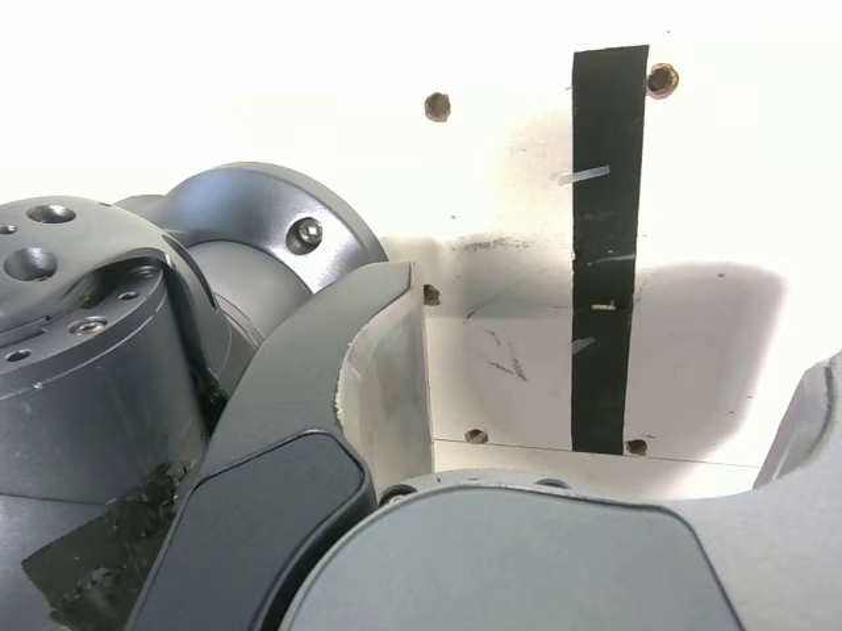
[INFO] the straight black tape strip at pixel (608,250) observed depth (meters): 0.172
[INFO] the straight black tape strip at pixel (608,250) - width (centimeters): 2.0
